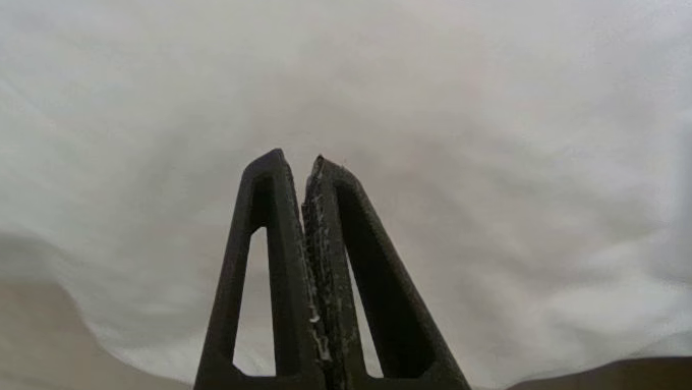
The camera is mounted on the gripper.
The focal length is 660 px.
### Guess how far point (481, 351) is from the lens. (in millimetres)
257

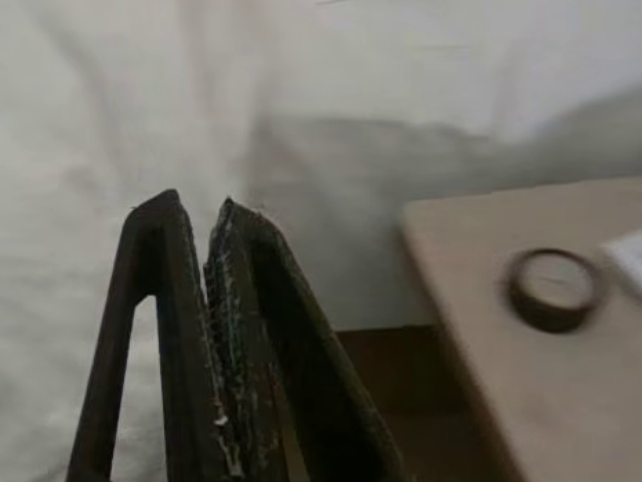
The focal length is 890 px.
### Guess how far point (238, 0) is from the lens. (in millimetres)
579

